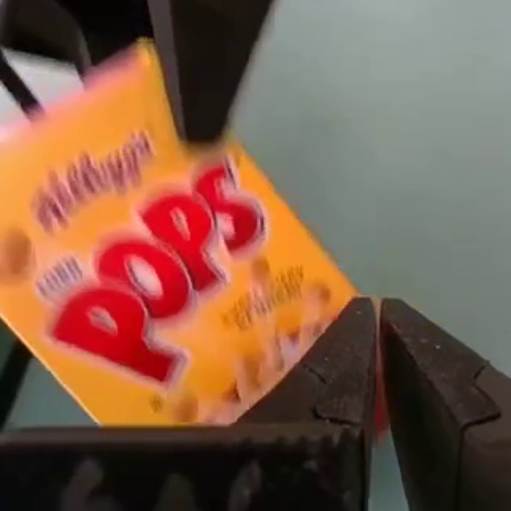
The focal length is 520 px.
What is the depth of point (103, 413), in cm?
11.7
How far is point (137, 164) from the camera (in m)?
0.12
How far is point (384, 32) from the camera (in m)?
0.31
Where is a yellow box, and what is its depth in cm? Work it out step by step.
Pixel: (122, 235)
Edges: (28, 344), (242, 151)
Apparent span = sqrt((242 - 28)**2 + (344 - 151)**2) = 288 px
Real span ~ 6.7 cm
Distance from the camera = focal length * real span / apparent span = 520 * 6.7 / 288 = 12.1 cm
